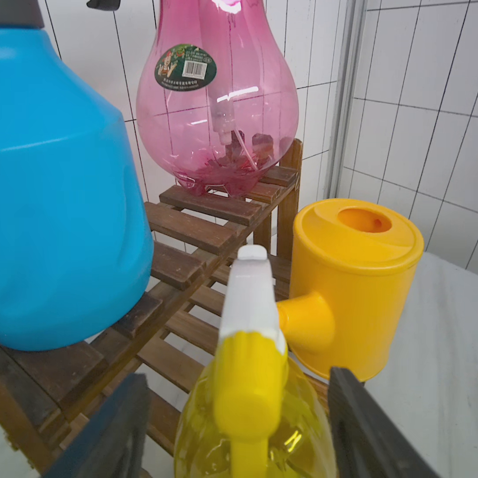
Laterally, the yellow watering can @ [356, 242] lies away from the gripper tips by 10 centimetres to the right.
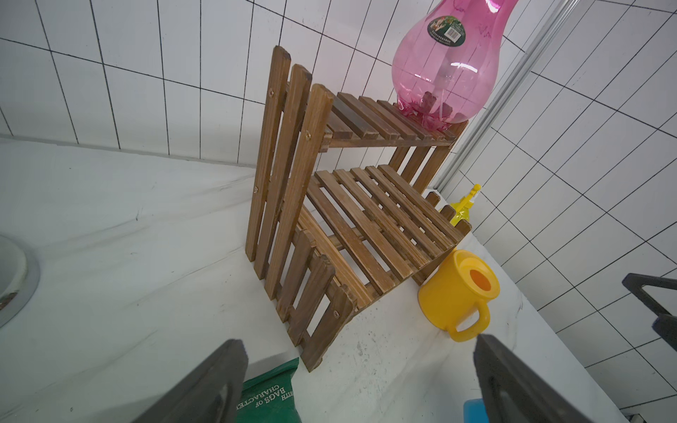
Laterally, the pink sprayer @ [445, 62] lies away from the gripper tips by 12 centimetres to the right.
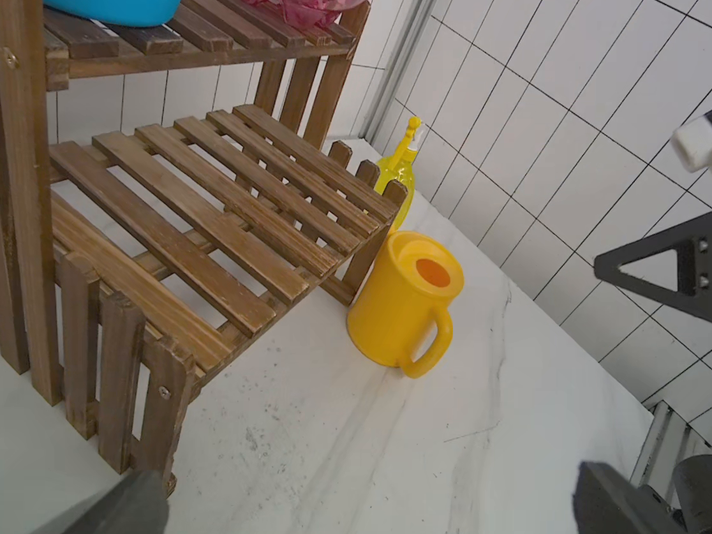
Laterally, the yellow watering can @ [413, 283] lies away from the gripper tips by 6 centimetres to the right.
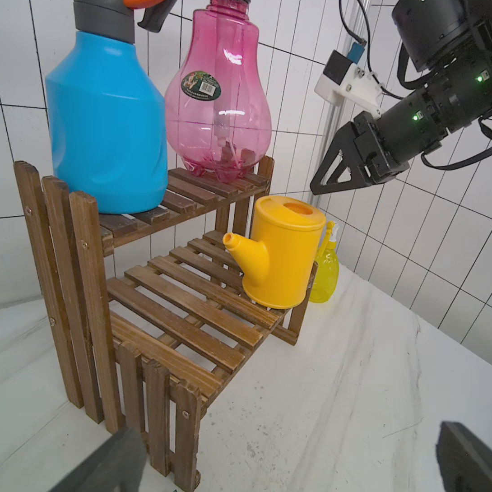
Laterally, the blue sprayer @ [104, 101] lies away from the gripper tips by 13 centimetres to the left.
